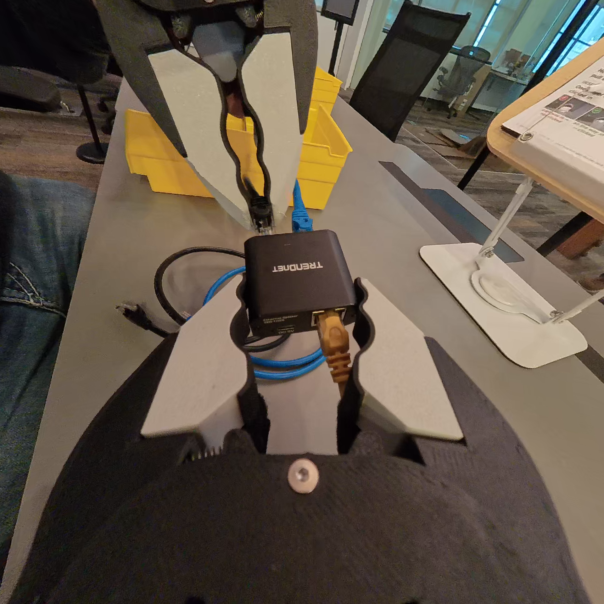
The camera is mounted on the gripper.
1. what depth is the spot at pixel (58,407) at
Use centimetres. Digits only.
18.6
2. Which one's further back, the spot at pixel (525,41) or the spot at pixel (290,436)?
spot at pixel (525,41)
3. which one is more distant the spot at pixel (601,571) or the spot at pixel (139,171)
spot at pixel (139,171)
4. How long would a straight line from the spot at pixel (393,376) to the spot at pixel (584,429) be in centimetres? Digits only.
35.6
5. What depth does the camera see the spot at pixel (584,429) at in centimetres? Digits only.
27.1
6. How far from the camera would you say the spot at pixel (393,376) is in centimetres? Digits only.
7.5
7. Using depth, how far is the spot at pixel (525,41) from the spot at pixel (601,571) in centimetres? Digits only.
746.3
